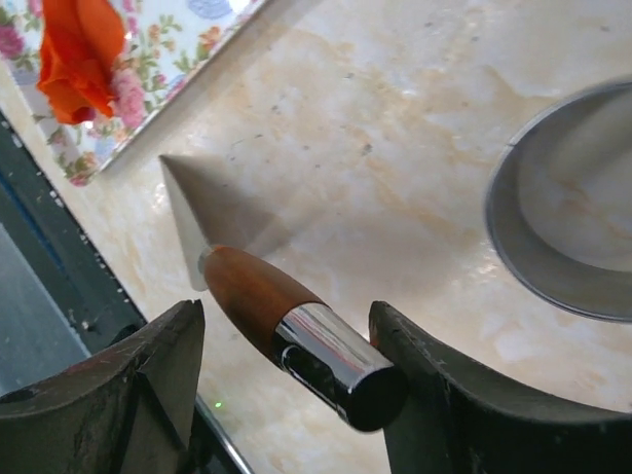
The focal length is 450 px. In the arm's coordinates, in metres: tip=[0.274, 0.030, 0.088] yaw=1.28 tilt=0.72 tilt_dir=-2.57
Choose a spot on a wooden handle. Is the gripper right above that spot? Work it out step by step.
Wooden handle: pixel (257, 292)
Spot straight below the gripper: (377, 237)
Error right in the picture ≈ 0.001 m
Error up in the picture ≈ 0.015 m, ignoring height (the point only appears below the landing spot because of the viewpoint)
Picture right, in the arm's axes = (cos(yaw), sin(yaw)) = (cos(1.28), sin(1.28)) = (0.287, 0.958)
Picture up, in the arm's axes = (-sin(yaw), cos(yaw)) = (-0.958, 0.287)
Move = error right × picture right + error up × picture up = 0.001 × (0.287, 0.958) + 0.015 × (-0.958, 0.287) = (-0.014, 0.005) m
New position = tip + move = (0.274, 0.030) + (-0.014, 0.005) = (0.260, 0.035) m
Length of the move = √((-0.014)² + 0.005²) = 0.015 m
Lined up (within 0.02 m)? 0.015 < 0.02, so yes
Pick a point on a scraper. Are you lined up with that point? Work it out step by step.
Scraper: pixel (296, 331)
Spot straight below the gripper: (377, 237)
Error right in the picture ≈ 0.022 m, ignoring height (the point only appears left of the landing spot because of the viewpoint)
Error up in the picture ≈ 0.016 m, ignoring height (the point only appears below the landing spot because of the viewpoint)
Picture right, in the arm's axes = (cos(yaw), sin(yaw)) = (cos(1.28), sin(1.28)) = (0.287, 0.958)
Picture up, in the arm's axes = (-sin(yaw), cos(yaw)) = (-0.958, 0.287)
Move = error right × picture right + error up × picture up = 0.022 × (0.287, 0.958) + 0.016 × (-0.958, 0.287) = (-0.009, 0.026) m
New position = tip + move = (0.274, 0.030) + (-0.009, 0.026) = (0.265, 0.056) m
Length of the move = √((-0.009)² + 0.026²) = 0.028 m
Lined up (within 0.02 m)? 0.028 ≥ 0.02, so no
